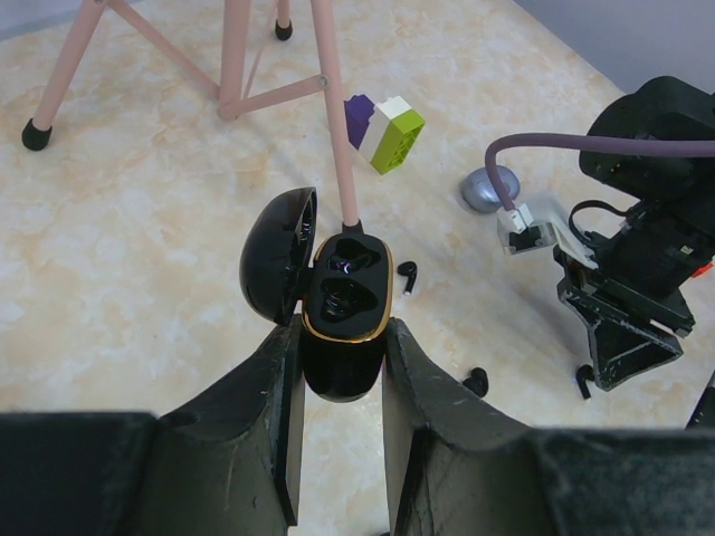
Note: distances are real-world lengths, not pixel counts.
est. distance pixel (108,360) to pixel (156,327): 4 cm
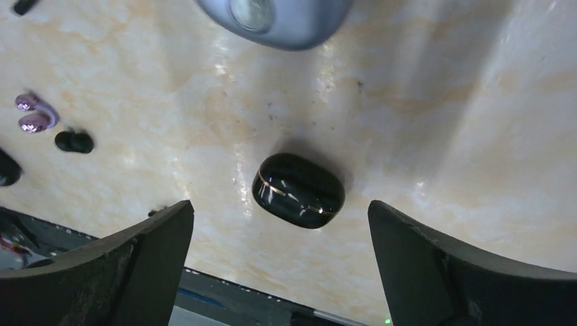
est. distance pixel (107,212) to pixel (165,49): 23 cm
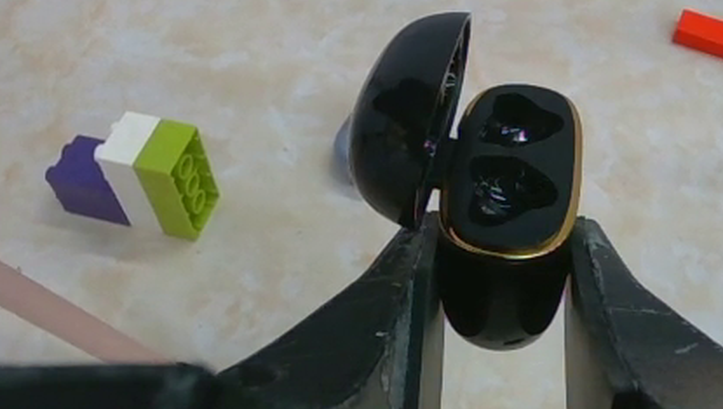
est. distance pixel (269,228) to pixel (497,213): 33 cm
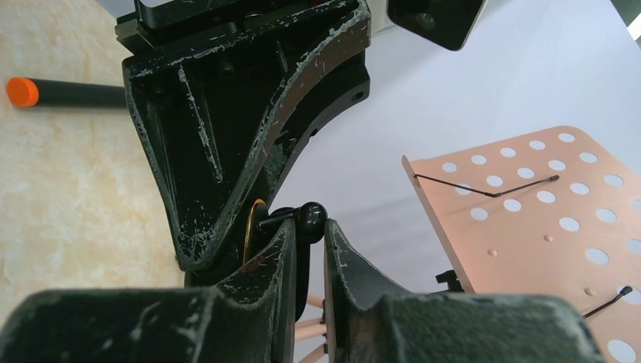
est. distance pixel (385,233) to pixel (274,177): 55 cm
